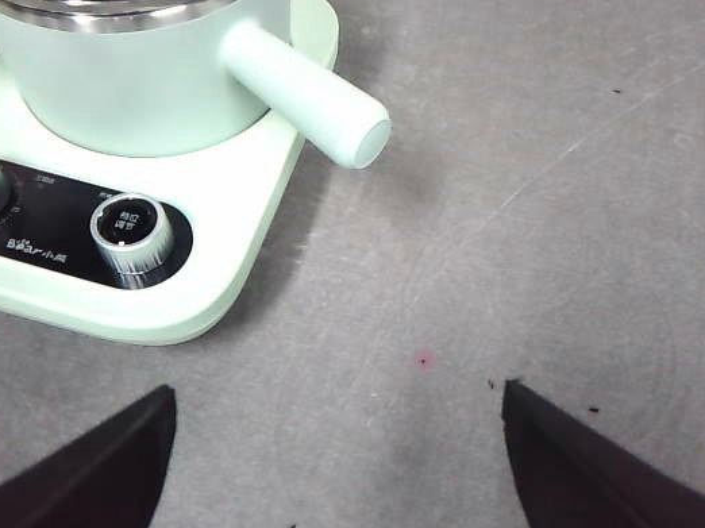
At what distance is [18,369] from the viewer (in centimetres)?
31.1

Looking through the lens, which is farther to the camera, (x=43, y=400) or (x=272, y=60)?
(x=43, y=400)

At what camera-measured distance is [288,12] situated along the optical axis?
310 millimetres

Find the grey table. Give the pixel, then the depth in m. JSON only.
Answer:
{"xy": [571, 205], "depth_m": 0.388}

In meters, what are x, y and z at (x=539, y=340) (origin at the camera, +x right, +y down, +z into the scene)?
(0.103, 0.042, 0.338)

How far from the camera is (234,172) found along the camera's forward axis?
315 millimetres

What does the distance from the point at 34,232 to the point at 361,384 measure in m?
0.176

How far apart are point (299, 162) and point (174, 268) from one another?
13.9 cm

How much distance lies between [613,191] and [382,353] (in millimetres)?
191

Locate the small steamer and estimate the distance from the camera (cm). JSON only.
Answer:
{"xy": [138, 85], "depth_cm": 27.5}

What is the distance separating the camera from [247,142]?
1.069 feet

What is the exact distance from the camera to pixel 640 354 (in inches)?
13.29

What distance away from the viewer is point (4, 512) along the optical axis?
76 mm

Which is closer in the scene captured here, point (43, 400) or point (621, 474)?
point (621, 474)

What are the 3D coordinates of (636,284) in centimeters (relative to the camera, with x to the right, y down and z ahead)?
(16.6, 1.2, 36.1)

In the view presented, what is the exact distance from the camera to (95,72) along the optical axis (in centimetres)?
26.7

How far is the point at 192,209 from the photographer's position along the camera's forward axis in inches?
11.86

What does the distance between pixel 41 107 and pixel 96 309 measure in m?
0.115
